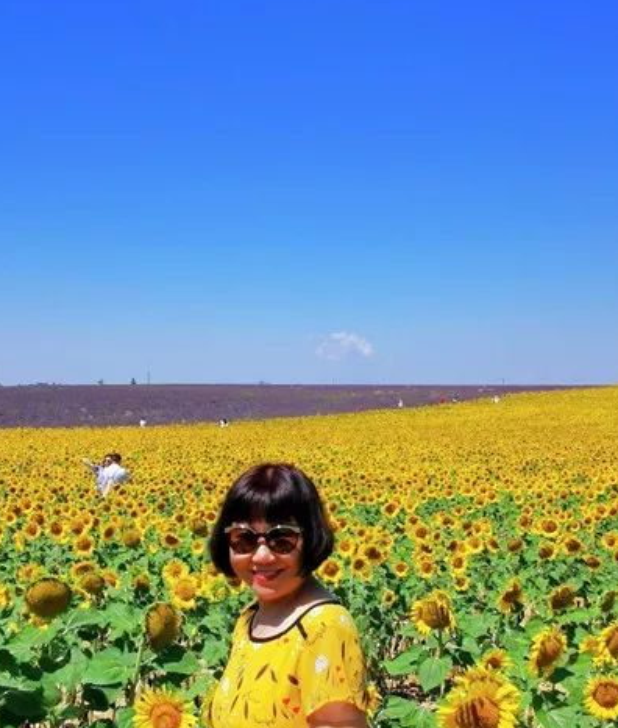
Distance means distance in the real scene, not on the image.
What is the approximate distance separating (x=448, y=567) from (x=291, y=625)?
5.08 meters

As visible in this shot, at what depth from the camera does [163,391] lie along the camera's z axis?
65.2 metres

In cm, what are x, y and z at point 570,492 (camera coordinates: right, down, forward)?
(426, 211, 1420)

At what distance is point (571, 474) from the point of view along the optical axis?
17445mm

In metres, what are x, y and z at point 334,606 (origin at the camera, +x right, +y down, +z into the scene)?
(0.06, 0.58, 2.07)

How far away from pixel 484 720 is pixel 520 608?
375 centimetres

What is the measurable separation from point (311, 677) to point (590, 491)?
43.8ft

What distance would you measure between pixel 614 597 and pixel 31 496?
792 centimetres

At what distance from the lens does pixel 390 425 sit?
35618mm

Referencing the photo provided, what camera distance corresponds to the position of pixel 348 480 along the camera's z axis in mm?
15638

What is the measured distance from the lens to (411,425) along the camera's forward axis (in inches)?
1398

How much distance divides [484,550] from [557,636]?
167 inches

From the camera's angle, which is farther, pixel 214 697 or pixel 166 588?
pixel 166 588

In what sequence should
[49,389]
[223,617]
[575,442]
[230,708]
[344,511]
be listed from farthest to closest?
[49,389] → [575,442] → [344,511] → [223,617] → [230,708]

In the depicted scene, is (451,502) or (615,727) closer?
(615,727)

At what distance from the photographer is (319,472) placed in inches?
729

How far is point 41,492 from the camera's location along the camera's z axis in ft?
39.5

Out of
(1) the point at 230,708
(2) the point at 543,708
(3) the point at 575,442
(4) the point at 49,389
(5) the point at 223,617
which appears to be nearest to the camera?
(1) the point at 230,708

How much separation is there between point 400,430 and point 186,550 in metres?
26.0

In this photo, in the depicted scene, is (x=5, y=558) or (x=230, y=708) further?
(x=5, y=558)

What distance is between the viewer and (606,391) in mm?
53716

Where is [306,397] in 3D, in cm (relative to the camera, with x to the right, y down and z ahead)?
(-13, 238, 6087)

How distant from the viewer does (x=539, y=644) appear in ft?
11.9
